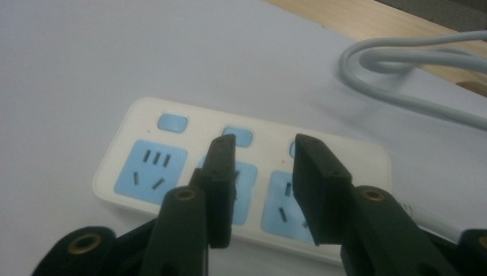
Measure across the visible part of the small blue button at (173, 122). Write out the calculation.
Real size ≈ 1.8 cm
Endpoints: (158, 120), (185, 125)
Apparent size = √((185 − 158)² + (125 − 120)²) = 27 px
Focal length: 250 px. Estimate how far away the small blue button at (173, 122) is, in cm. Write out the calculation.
Distance = focal length × real size ÷ apparent size = 250 × 1.8 ÷ 27 = 16.7 cm
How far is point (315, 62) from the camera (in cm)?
21.7
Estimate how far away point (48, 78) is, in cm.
21.1
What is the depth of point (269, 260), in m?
0.150
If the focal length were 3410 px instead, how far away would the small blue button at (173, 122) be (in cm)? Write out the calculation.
Distance = focal length × real size ÷ apparent size = 3410 × 1.8 ÷ 27 = 227.3 cm
